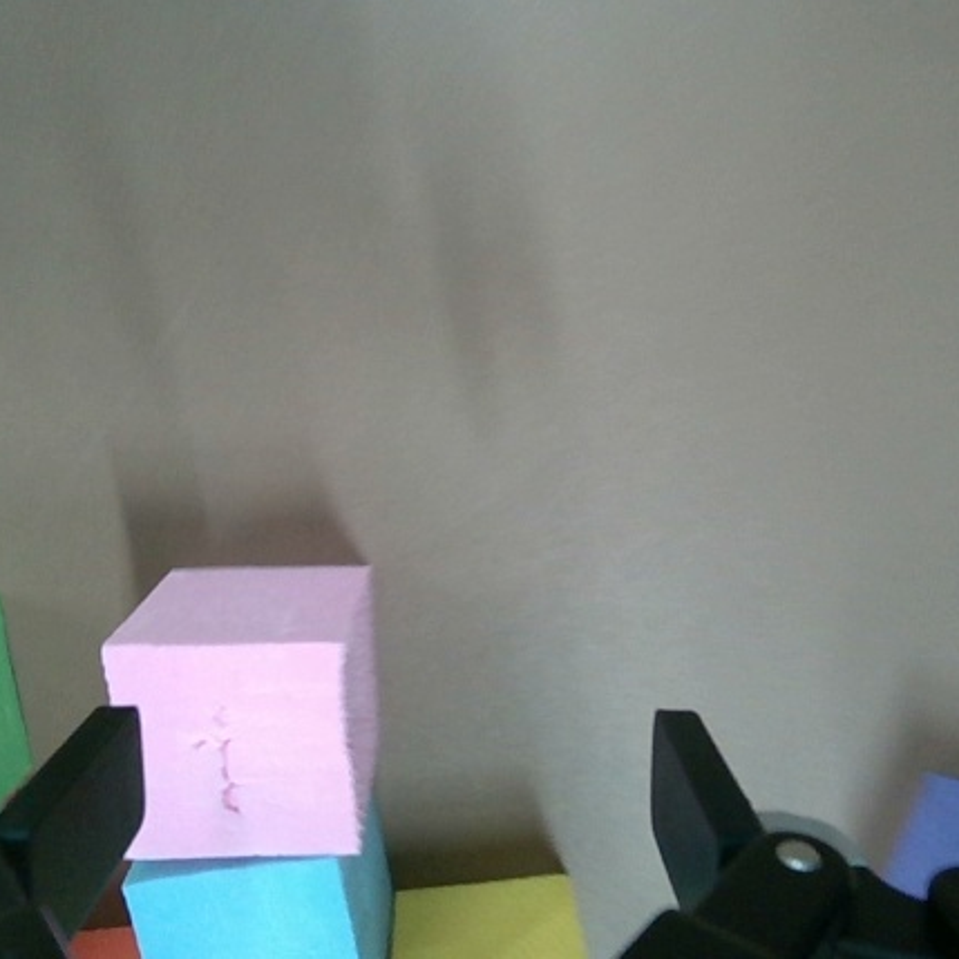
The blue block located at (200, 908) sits 0.105 meters from the gripper's fingertips.
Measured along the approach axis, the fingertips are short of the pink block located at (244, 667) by 0.053 meters.
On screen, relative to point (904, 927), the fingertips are higher.
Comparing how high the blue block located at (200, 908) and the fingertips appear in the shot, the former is lower.
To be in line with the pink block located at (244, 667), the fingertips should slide 0.042 meters to the left.
